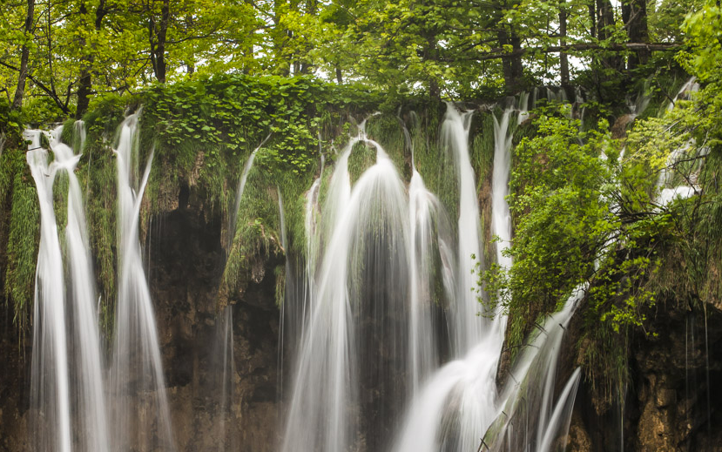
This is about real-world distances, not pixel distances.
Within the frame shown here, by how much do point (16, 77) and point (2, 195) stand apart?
9.29 m

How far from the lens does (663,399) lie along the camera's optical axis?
13.4 meters

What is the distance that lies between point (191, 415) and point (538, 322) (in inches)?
337

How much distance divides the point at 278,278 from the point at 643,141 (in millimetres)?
7507

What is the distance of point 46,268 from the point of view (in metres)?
19.0

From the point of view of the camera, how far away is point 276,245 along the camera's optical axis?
65.4ft

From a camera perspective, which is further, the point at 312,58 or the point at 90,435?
the point at 312,58

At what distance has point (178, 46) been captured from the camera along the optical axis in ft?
85.7

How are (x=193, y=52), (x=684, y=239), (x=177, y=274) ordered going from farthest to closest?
(x=193, y=52) > (x=177, y=274) > (x=684, y=239)

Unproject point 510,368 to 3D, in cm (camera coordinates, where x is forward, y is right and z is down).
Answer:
(1525, 231, 222)

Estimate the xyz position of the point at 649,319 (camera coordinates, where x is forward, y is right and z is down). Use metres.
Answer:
(13.61, 3.94, 1.28)

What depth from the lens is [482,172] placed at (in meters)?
20.5

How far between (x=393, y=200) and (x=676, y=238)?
7400 mm

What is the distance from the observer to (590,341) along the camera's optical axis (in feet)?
46.2

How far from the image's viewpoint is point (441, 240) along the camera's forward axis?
1969cm

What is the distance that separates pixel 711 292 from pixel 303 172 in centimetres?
998

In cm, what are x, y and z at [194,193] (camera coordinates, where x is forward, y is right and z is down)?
(2062, -350, -67)

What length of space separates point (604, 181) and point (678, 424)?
3513mm

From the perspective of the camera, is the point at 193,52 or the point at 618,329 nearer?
the point at 618,329

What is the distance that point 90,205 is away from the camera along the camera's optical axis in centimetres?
1984

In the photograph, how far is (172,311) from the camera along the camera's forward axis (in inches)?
802

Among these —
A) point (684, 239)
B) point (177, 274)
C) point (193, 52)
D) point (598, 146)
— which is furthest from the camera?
point (193, 52)

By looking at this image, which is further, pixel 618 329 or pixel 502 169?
pixel 502 169
